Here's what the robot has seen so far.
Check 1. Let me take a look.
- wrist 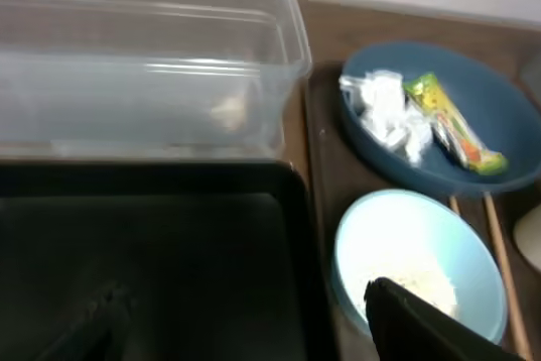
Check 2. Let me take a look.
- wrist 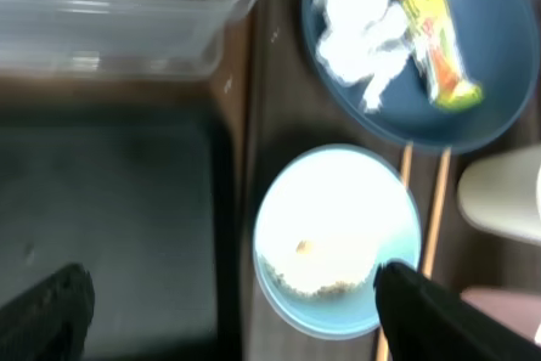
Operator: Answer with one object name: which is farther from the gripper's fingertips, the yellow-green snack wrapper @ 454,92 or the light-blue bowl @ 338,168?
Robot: The yellow-green snack wrapper
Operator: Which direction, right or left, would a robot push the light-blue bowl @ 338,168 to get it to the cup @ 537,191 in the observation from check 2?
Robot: Right
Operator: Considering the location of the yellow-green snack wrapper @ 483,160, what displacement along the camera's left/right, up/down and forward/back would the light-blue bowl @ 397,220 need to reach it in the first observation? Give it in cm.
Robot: Right: 11.4cm, up: 5.2cm, forward: 5.6cm
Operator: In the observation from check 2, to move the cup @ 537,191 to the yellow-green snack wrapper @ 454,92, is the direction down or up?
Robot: Up
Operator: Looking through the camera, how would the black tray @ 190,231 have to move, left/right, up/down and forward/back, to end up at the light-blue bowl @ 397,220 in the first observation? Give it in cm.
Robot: Right: 17.0cm, up: 0.9cm, back: 0.0cm
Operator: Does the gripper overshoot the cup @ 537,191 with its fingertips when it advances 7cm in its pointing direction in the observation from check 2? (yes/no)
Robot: No
